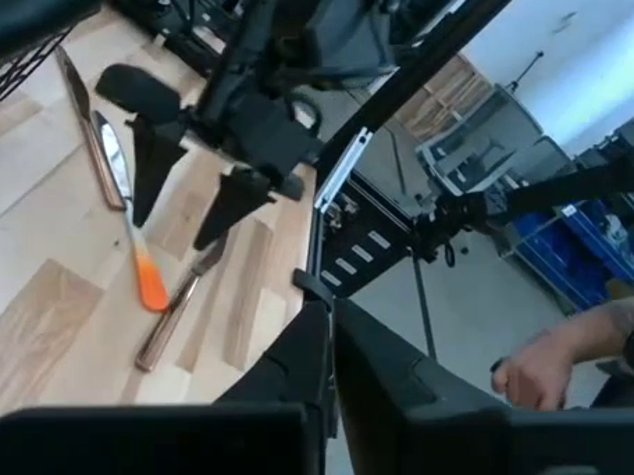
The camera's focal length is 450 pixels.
The point at column 477, row 271 has a depth from the camera of 383.5 centimetres.
The point at column 554, row 71 has a depth from the camera of 380.7 centimetres.
The point at column 590, row 27 has a depth from the camera of 363.7 centimetres.
The point at column 242, row 206 has a depth from the camera of 38.0 centimetres.
The point at column 274, row 147 has a depth from the camera of 33.3 centimetres.
The point at column 378, row 334 has a depth from the camera of 8.5 centimetres.
The actual distance between the point at column 274, row 147 and the point at column 554, row 71 is close to 420.4 centimetres.
